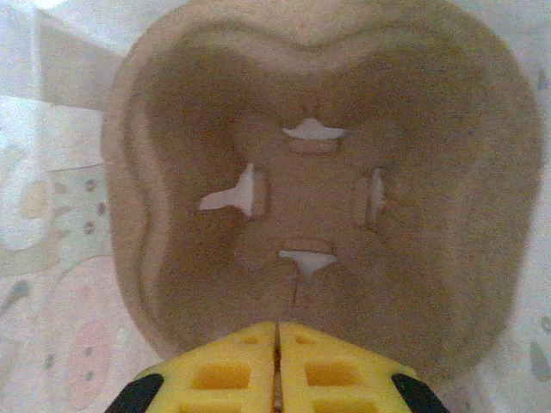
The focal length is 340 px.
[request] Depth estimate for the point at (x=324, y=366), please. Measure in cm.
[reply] approximately 7.1cm
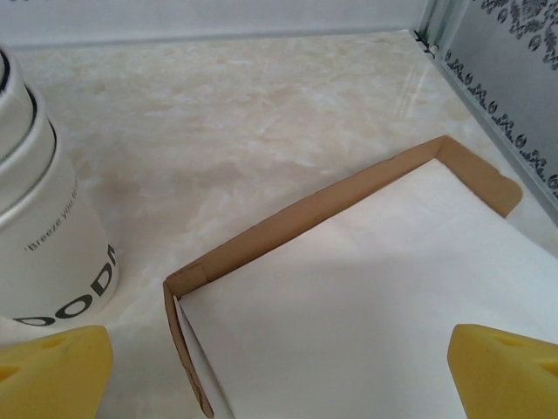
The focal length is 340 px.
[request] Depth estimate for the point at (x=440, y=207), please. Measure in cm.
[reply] approximately 22.1cm
